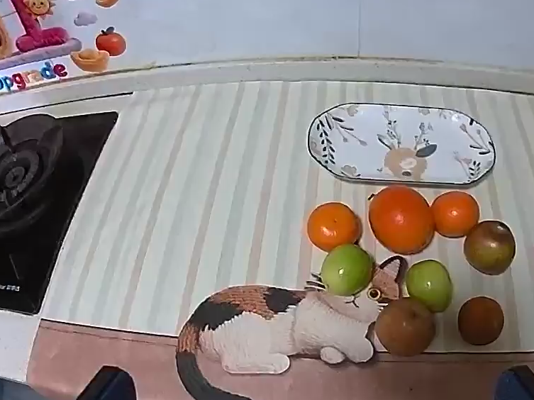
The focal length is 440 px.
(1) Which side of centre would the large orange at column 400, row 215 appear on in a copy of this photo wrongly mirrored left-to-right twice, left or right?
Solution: right
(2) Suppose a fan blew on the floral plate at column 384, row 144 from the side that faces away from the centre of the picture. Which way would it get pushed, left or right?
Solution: left
